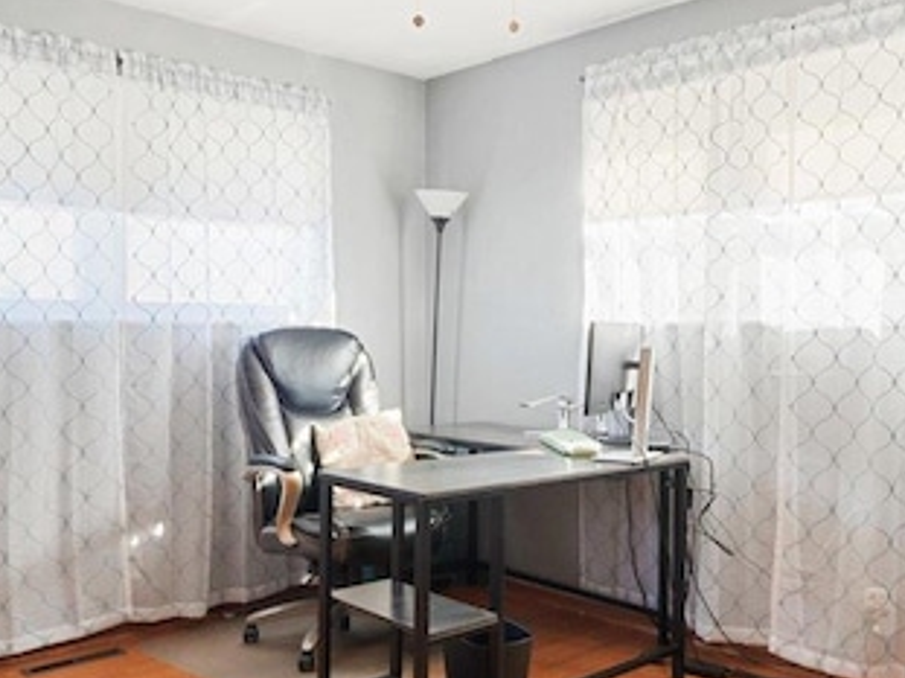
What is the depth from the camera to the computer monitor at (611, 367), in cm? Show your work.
Edges: (610, 321), (604, 413)
Actual size across the view ≈ 36.2 cm
Size in pixels = √((610 − 604)² + (413 − 321)²) = 92 px
Focal length ≈ 910 px
Distance from the camera = focal length × actual size ÷ size in pixels = 910 × 36.2 ÷ 92 = 358.1 cm
